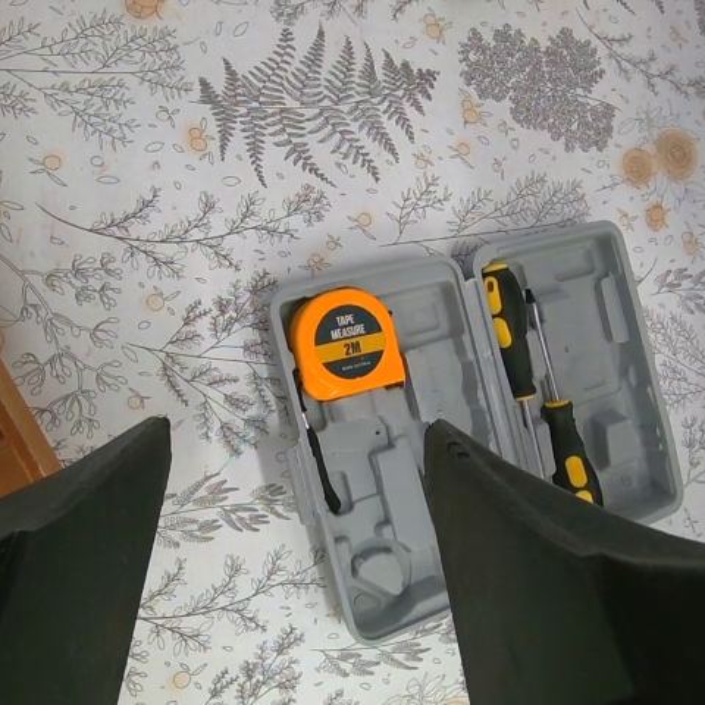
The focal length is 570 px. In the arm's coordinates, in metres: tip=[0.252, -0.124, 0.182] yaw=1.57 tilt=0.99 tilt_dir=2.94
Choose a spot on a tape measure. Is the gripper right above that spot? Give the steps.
Tape measure: pixel (345, 351)
Going straight down, the gripper lands at: (205, 419)
Gap right in the image ≈ 0.071 m
Gap up in the image ≈ 0.037 m
Image right, in the arm's axes = (cos(yaw), sin(yaw)) = (cos(1.57), sin(1.57)) = (0.001, 1.000)
Image up, in the arm's axes = (-sin(yaw), cos(yaw)) = (-1.000, 0.001)
Move = gap right × image right + gap up × image up = 0.071 × (0.001, 1.000) + 0.037 × (-1.000, 0.001) = (-0.037, 0.071) m
New position = tip + move = (0.252, -0.124) + (-0.037, 0.071) = (0.215, -0.053) m
Length of the move = √((-0.037)² + 0.071²) = 0.080 m
Lined up (within 0.02 m)? 0.080 ≥ 0.02, so no
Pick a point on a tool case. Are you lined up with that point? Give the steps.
Tool case: pixel (388, 580)
Going straight down, the gripper lands at: (205, 419)
Gap right in the image ≈ 0.104 m
Gap up in the image ≈ -0.092 m
Image right, in the arm's axes = (cos(yaw), sin(yaw)) = (cos(1.57), sin(1.57)) = (0.001, 1.000)
Image up, in the arm's axes = (-sin(yaw), cos(yaw)) = (-1.000, 0.001)
Move = gap right × image right + gap up × image up = 0.104 × (0.001, 1.000) + (-0.092) × (-1.000, 0.001) = (0.092, 0.104) m
New position = tip + move = (0.252, -0.124) + (0.092, 0.104) = (0.344, -0.020) m
Length of the move = √(0.092² + 0.104²) = 0.139 m
Lined up (within 0.02 m)? 0.139 ≥ 0.02, so no
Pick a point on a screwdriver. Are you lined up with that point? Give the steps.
Screwdriver: pixel (575, 473)
Going straight down, the gripper lands at: (205, 419)
Gap right in the image ≈ 0.223 m
Gap up in the image ≈ -0.034 m
Image right, in the arm's axes = (cos(yaw), sin(yaw)) = (cos(1.57), sin(1.57)) = (0.001, 1.000)
Image up, in the arm's axes = (-sin(yaw), cos(yaw)) = (-1.000, 0.001)
Move = gap right × image right + gap up × image up = 0.223 × (0.001, 1.000) + (-0.034) × (-1.000, 0.001) = (0.034, 0.223) m
New position = tip + move = (0.252, -0.124) + (0.034, 0.223) = (0.286, 0.099) m
Length of the move = √(0.034² + 0.223²) = 0.226 m
Lined up (within 0.02 m)? 0.226 ≥ 0.02, so no
